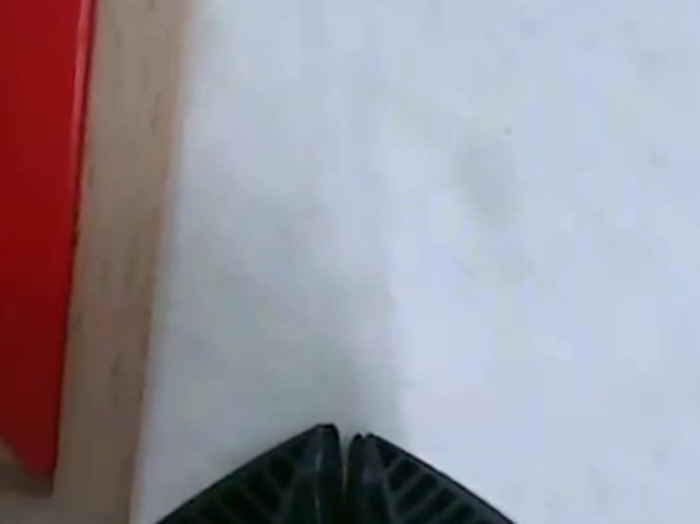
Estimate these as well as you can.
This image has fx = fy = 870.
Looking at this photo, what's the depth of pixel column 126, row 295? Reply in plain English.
Pixel column 126, row 295 is at a depth of 4.6 in.
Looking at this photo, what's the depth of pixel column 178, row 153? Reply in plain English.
The camera sees pixel column 178, row 153 at a depth of 4.5 in.
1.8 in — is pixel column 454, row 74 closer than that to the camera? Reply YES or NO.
NO.
